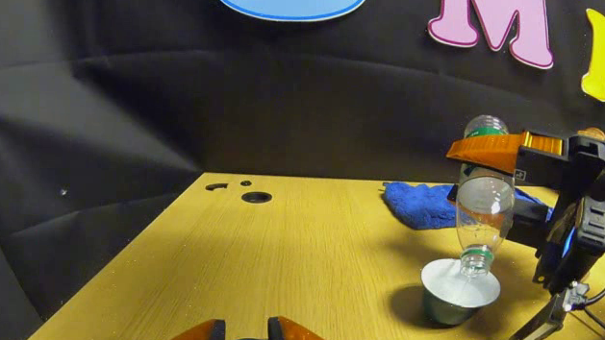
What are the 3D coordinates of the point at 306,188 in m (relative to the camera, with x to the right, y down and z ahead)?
(0.009, 0.044, 0.636)

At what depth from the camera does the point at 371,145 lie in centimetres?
62.5

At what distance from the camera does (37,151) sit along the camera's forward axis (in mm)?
446

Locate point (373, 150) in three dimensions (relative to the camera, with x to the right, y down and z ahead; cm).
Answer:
(15.0, -4.7, 63.0)

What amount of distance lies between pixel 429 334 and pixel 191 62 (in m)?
0.59

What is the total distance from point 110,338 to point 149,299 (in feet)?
0.23

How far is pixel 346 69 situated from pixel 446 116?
9.43 inches

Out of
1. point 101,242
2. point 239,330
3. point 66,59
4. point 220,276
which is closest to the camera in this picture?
point 239,330

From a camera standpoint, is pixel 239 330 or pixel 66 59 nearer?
pixel 239 330

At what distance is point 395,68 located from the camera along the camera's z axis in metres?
0.54

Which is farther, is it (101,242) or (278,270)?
(101,242)

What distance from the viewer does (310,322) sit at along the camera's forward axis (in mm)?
252

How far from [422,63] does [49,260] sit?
35.61 inches

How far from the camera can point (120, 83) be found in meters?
0.53

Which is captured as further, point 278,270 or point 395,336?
point 278,270

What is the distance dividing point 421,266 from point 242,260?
0.745ft

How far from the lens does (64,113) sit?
1.583 feet

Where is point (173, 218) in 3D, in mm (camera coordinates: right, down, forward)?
(-209, 90, 465)

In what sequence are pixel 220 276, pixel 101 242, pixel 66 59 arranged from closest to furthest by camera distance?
pixel 220 276 < pixel 66 59 < pixel 101 242

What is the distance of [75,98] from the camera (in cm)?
49.5

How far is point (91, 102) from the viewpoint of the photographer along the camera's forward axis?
52.0 centimetres

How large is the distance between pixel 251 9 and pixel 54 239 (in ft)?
2.18

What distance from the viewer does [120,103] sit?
1.797 ft
